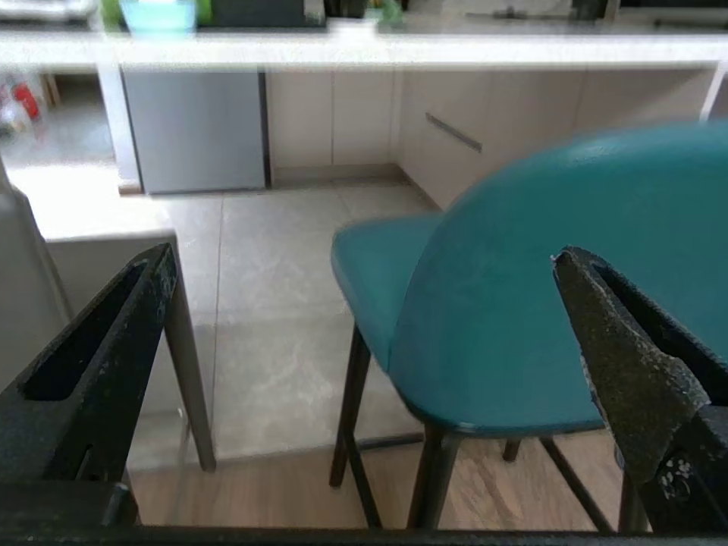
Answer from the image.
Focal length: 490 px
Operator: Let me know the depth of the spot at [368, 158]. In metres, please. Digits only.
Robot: 2.648
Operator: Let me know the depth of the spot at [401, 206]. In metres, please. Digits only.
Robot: 2.334
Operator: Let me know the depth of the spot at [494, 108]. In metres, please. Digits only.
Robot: 1.618
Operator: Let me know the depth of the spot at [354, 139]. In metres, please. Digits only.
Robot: 2.582
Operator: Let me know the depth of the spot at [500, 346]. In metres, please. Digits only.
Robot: 0.400
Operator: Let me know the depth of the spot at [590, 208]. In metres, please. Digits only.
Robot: 0.310
